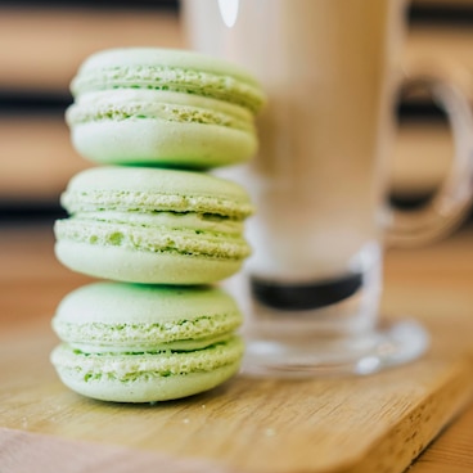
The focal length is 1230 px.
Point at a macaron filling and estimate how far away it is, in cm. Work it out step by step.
Pixel: (157, 235)
Opposite edges: (54, 225), (247, 243)
Apparent span = √((247 - 54)² + (243 - 225)²) = 194 px
True span ≈ 4.4 cm
Distance from the camera = focal length · true span / apparent span = 1230 · 4.4 / 194 = 27.9 cm
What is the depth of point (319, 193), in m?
0.338
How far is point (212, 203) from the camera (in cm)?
28.5
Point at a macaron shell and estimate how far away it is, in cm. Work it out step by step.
Pixel: (169, 73)
Opposite edges: (81, 66), (258, 84)
Apparent span = √((258 - 81)² + (84 - 66)²) = 178 px
True span ≈ 4.2 cm
Distance from the camera = focal length · true span / apparent span = 1230 · 4.2 / 178 = 29.0 cm
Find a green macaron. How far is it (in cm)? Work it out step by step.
Pixel: (162, 109)
Opposite edges: (72, 104), (252, 115)
Apparent span = √((252 - 72)² + (115 - 104)²) = 180 px
True span ≈ 4.2 cm
Distance from the camera = focal length · true span / apparent span = 1230 · 4.2 / 180 = 28.7 cm
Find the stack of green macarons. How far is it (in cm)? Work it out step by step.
Pixel: (154, 225)
Opposite edges: (139, 400), (170, 50)
Apparent span = √((170 - 139)² + (400 - 50)²) = 351 px
True span ≈ 8.1 cm
Distance from the camera = focal length · true span / apparent span = 1230 · 8.1 / 351 = 28.4 cm
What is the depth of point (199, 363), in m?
0.280
